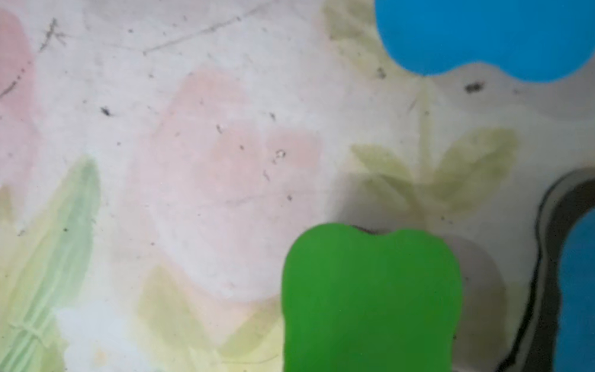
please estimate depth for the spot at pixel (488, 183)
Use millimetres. Somewhere near 86 mm.
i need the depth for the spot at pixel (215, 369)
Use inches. I'd say 5.7 in.
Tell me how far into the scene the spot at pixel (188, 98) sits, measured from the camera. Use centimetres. It's roughly 11.1 cm from the lens.
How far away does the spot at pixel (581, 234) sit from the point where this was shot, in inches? I'd estimate 2.5 in.
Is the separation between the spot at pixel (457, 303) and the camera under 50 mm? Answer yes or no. No.
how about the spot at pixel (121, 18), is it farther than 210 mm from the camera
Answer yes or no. No.
